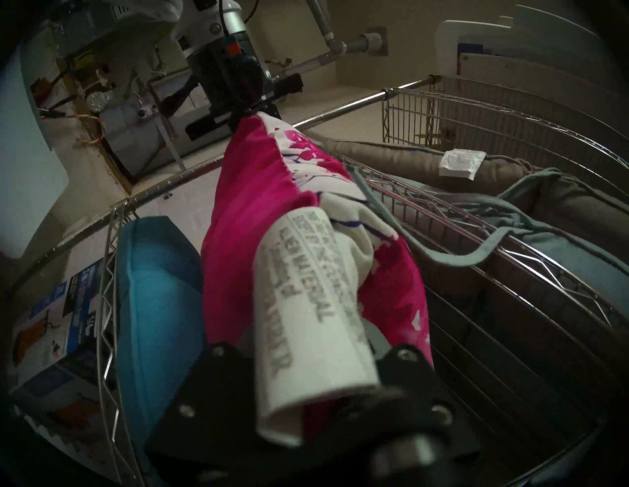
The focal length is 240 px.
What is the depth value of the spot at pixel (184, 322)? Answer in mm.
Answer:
210 mm.
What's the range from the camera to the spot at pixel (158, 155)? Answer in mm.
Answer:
Maybe 1792 mm.
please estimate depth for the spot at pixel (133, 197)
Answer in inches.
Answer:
It's 17.4 in away.
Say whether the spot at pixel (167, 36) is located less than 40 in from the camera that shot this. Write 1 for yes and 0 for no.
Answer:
0
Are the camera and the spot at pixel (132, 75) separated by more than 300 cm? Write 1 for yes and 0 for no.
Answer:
0
